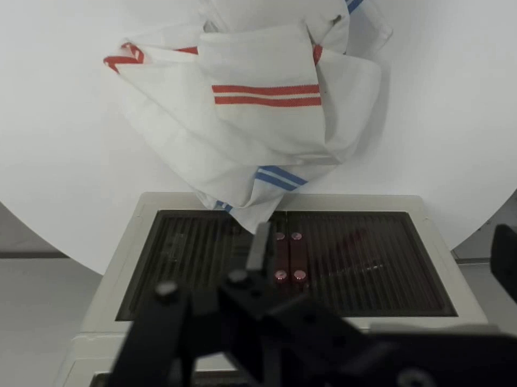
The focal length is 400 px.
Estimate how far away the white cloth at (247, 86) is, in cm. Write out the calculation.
Real size: about 25.6 cm
Opposite edges: (199, 25), (318, 176)
Apparent size = sqrt((318 - 199)^2 + (176 - 25)^2) = 192 px
Distance = focal length * real size / apparent size = 400 * 25.6 / 192 = 53.3 cm
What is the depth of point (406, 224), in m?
0.61
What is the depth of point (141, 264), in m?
0.51
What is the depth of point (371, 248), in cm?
55.8
